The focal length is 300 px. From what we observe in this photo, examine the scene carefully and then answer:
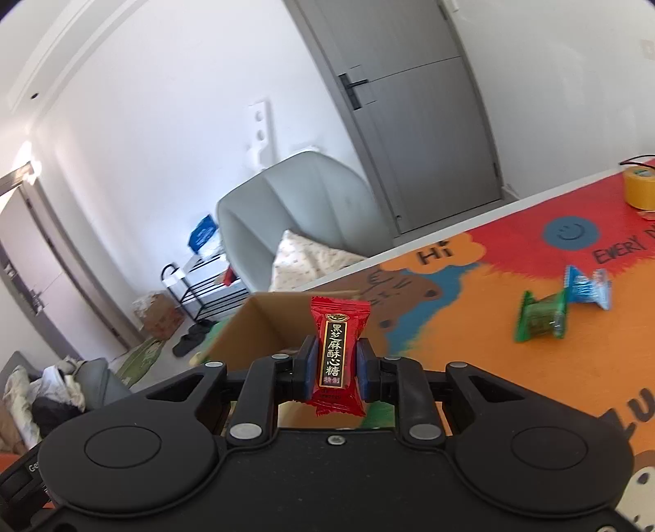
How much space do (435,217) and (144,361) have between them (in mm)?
2488

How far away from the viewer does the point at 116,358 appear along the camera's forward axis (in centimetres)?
235.5

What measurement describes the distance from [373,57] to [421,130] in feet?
1.697

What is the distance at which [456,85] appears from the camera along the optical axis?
1.464 m

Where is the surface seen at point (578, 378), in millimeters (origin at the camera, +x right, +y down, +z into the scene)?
(215, 96, 195)

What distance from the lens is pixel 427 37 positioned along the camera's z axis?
1.315 metres

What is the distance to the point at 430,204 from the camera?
1875mm

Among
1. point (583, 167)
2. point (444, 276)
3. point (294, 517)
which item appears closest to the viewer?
point (294, 517)

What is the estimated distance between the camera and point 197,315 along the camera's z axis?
2.220m

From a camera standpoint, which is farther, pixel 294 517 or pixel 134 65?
pixel 134 65

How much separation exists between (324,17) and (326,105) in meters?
0.557

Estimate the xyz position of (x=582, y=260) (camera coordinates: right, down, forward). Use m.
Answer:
(0.310, -0.013, 0.293)

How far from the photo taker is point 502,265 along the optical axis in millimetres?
358

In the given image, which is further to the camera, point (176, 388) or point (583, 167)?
point (583, 167)

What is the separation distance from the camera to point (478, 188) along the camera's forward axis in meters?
1.806

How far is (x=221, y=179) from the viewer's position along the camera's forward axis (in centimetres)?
179.7

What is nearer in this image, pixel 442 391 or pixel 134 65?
pixel 442 391

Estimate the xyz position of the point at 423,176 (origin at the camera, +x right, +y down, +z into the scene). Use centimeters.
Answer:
(53.4, -58.0, 178.0)

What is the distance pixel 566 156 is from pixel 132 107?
97.04 inches

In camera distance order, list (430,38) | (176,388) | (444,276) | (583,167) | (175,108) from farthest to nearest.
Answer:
(175,108) > (430,38) > (583,167) > (444,276) > (176,388)

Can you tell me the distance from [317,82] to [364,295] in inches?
60.18

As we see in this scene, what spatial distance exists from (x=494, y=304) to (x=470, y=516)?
325 mm

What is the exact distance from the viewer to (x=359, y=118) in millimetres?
1604
